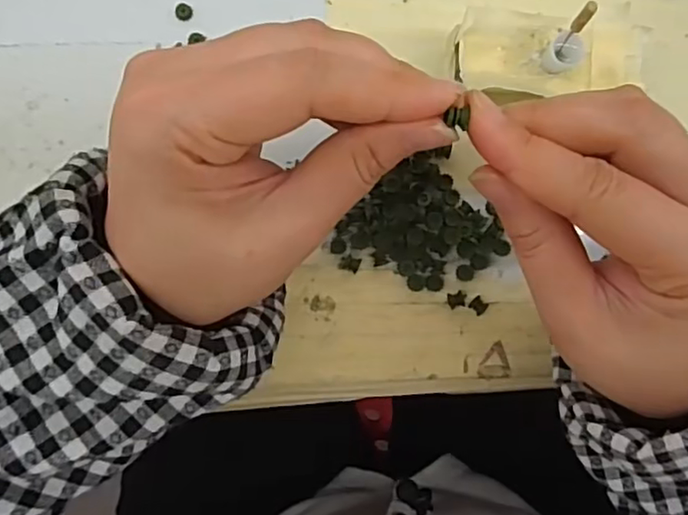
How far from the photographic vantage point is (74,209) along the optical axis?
0.19 metres

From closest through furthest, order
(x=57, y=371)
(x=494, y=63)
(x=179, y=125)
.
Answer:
(x=179, y=125) → (x=57, y=371) → (x=494, y=63)

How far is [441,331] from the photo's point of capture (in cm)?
27.8

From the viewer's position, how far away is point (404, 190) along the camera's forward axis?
0.874 feet

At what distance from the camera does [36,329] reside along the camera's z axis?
0.19 m

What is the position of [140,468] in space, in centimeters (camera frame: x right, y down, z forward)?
(-15.2, 15.8, 51.1)

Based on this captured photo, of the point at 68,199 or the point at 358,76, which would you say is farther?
the point at 68,199

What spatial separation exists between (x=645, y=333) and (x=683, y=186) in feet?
0.15

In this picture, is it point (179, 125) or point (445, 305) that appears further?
point (445, 305)

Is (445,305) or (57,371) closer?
(57,371)

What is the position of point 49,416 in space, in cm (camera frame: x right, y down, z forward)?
(-8.8, 4.7, 20.6)

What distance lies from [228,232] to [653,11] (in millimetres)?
238

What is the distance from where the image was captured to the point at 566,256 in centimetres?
17.8

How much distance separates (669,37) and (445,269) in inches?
6.32

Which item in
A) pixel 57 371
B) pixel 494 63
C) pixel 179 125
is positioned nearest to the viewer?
pixel 179 125

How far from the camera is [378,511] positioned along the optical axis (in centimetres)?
35.2

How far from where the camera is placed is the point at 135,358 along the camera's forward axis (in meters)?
0.18

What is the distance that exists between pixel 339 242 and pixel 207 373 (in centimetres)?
10.3

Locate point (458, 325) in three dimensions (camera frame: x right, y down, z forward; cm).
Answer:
(5.3, 3.0, 27.8)

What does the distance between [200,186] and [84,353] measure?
0.192 ft

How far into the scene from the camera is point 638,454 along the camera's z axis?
0.19 meters

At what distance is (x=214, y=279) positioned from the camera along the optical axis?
18.0cm

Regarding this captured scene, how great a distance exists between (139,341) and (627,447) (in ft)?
0.51
